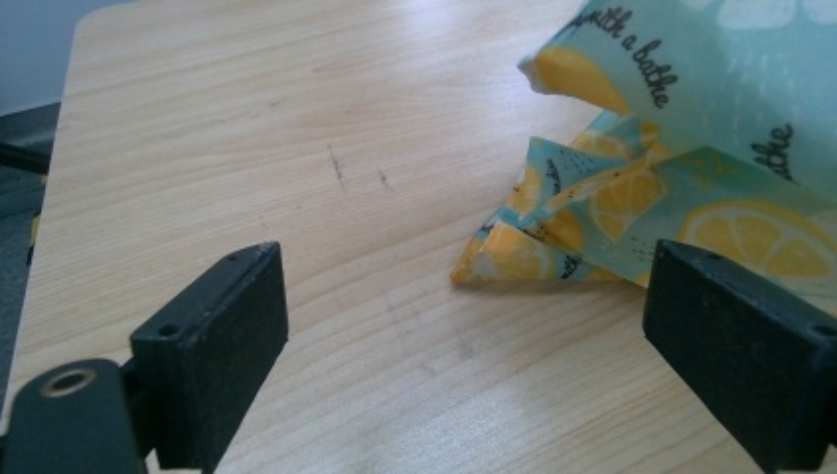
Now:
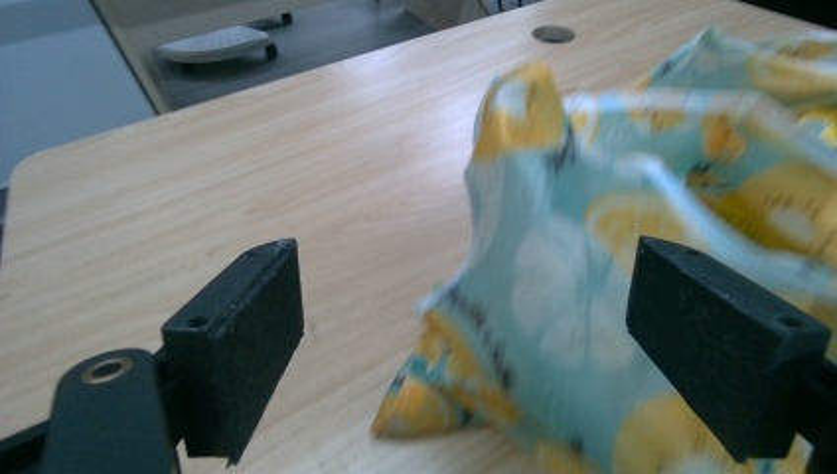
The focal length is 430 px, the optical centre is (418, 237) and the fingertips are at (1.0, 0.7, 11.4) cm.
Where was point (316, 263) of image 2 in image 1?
[389, 121]
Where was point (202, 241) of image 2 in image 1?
[266, 93]
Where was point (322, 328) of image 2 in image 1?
[395, 181]
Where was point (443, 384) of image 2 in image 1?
[539, 232]
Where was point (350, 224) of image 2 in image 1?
[427, 87]
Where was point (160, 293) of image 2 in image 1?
[220, 136]
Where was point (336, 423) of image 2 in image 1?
[409, 271]
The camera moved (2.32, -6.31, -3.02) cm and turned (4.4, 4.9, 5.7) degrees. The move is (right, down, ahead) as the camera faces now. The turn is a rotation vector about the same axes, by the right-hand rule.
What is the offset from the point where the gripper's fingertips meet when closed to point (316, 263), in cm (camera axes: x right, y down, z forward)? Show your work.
Same point in image 1: (389, 121)
Lens distortion: small
Corrected for the turn = (389, 121) rotated by (-4.4, -4.9, -5.7) degrees = (343, 160)
Shift in y = 160 - 263 = -103 px
Pixels from centre = 160 - 237 = -77 px
Depth = (focal length × move down - pixels from centre × move ahead) / shift = (430 × (-6.31) - (-77) × (-3.02)) / (-103) = (-2713.3 - 232.54) / (-103) = -2945.84 / (-103) = 28.6 cm
Right of the camera = (x - centre x) × depth / focal length = (316 - 418) × 28.6 / 430 = -6.8 cm
Down from the camera = (y - centre y) × depth / focal length = (263 - 237) × 28.6 / 430 = 1.7 cm
From the fingertips = (right, down, depth) - fingertips = (-6.8, 1.7, 28.6) - (1.0, 0.7, 11.4) = (-7.8, 1.0, 17.2) cm
Between the fingers? no
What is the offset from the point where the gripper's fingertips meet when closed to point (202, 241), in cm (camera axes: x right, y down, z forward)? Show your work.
Same point in image 1: (266, 93)
Lens distortion: small
Corrected for the turn = (266, 93) rotated by (-4.4, -4.9, -5.7) degrees = (215, 142)
Shift in y = 142 - 241 = -99 px
Pixels from centre = 142 - 237 = -95 px
Depth = (focal length × move down - pixels from centre × move ahead) / shift = (430 × (-6.31) - (-95) × (-3.02)) / (-99) = (-2713.3 - 286.9) / (-99) = -3000.2 / (-99) = 30.3 cm
Right of the camera ≈ -15.4 cm
Down from the camera ≈ 0.3 cm
From the fingertips = (right, down, depth) - fingertips = (-15.4, 0.3, 30.3) - (1.0, 0.7, 11.4) = (-16.4, -0.4, 18.9) cm
Between the fingers? no
